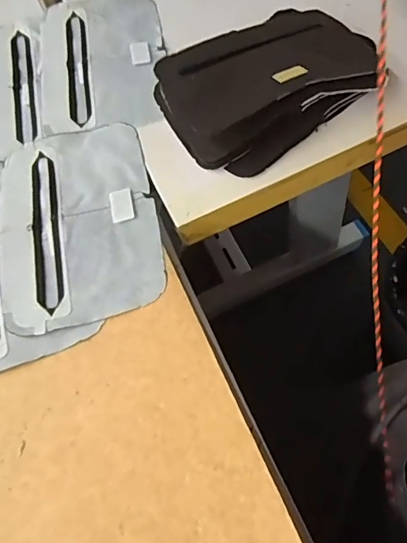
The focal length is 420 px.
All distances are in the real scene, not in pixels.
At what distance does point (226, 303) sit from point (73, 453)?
2.580 feet

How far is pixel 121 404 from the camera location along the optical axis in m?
0.312

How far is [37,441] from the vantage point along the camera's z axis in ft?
1.030

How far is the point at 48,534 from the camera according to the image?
0.286 m

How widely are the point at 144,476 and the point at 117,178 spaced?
0.817 feet

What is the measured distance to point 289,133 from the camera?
36.7 centimetres

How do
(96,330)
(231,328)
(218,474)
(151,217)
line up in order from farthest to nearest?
(231,328), (151,217), (96,330), (218,474)

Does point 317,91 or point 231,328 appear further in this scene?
point 231,328

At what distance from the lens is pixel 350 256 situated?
3.481 feet

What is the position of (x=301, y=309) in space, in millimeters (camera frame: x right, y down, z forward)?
(260, 99, 1079)

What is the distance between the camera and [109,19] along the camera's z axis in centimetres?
49.5

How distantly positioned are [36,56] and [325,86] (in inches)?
12.44

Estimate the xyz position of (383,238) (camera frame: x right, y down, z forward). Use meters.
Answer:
(0.477, -0.088, 1.055)

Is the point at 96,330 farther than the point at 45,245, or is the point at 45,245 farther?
the point at 45,245

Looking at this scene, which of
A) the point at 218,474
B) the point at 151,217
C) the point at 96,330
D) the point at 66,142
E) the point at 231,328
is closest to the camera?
the point at 218,474

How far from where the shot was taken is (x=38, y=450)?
31.1cm

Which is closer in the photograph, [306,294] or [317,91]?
[317,91]

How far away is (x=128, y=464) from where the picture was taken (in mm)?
293

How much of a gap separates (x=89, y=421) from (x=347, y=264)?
89.1cm

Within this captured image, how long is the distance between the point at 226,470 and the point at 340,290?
2.855ft

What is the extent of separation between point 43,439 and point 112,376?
0.061 m

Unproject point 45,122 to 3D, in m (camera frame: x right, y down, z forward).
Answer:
(-0.151, -0.146, 0.439)

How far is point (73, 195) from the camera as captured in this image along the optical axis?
39.4 cm
